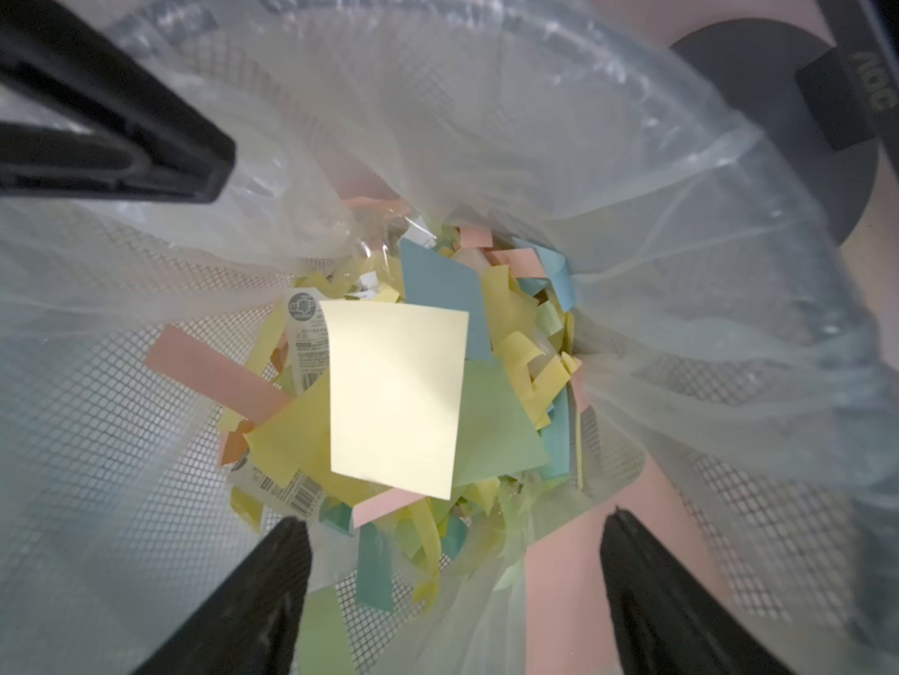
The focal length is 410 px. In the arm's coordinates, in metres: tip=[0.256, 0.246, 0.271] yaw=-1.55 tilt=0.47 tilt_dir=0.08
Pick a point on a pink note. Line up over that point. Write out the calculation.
Pink note: at (179, 357)
Spot straight below the gripper: (459, 440)
Error right in the image ~ -0.115 m
Error up in the image ~ 0.029 m
Image right, in the arm's axes = (cos(yaw), sin(yaw)) = (cos(-1.55), sin(-1.55)) = (0.021, -1.000)
Image up, in the arm's axes = (-sin(yaw), cos(yaw)) = (1.000, 0.021)
Move = error right * image right + error up * image up = -0.115 * (0.021, -1.000) + 0.029 * (1.000, 0.021) = (0.027, 0.116) m
Goal = tip + move = (0.256, 0.246) + (0.027, 0.116) = (0.283, 0.362) m
Distance to move = sqrt(0.027**2 + 0.116**2) = 0.119 m
Lined up already (within 0.02 m)? 0.119 >= 0.02, so no
